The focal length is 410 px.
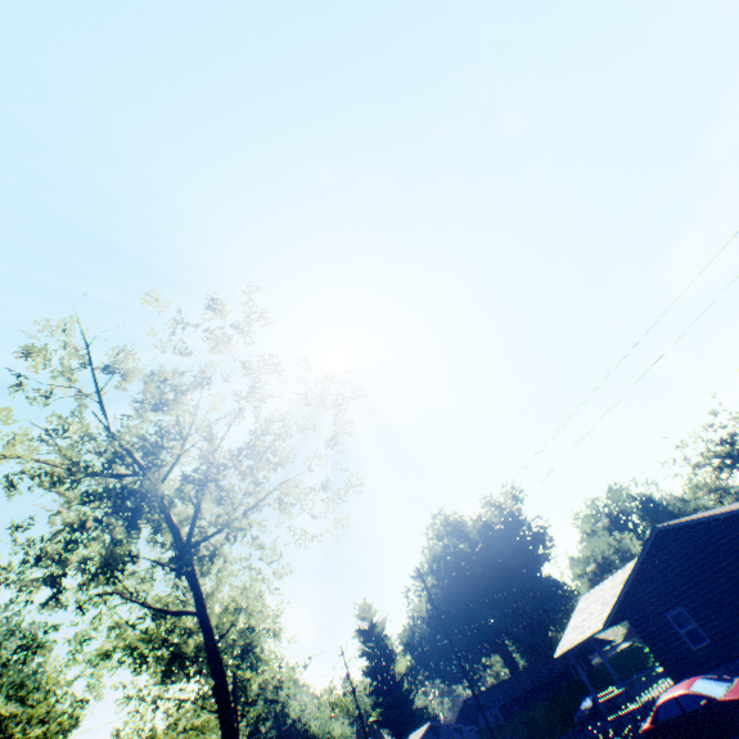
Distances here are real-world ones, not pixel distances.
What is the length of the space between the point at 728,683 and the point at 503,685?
181 ft

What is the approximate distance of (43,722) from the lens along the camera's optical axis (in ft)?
157

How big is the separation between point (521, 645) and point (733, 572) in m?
64.9

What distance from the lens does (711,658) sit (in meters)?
19.5

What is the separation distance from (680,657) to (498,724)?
130 ft

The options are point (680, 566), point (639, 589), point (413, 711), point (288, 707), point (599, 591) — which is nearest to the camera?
point (680, 566)

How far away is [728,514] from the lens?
18.8 m

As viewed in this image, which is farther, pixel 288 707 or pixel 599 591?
pixel 288 707

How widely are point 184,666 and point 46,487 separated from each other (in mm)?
28241

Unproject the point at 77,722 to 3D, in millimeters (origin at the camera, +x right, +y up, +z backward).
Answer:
(-35976, -43760, -51376)

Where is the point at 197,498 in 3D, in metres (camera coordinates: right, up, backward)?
(-7.36, -5.56, -17.63)

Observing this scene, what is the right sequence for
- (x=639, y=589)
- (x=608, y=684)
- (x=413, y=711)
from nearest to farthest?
(x=639, y=589)
(x=608, y=684)
(x=413, y=711)

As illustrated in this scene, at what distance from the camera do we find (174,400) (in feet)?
56.4

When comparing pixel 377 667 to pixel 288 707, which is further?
pixel 288 707

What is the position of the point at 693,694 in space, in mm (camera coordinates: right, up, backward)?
(11093, -11213, -14271)

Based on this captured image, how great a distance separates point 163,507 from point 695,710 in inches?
810

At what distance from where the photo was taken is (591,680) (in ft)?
143

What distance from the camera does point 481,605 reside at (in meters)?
71.6

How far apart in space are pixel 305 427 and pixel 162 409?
262 inches

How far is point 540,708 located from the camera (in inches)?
1565

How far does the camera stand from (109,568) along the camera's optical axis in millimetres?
20134

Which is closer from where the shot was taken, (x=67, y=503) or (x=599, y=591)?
(x=67, y=503)

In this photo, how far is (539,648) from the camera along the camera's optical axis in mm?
68149
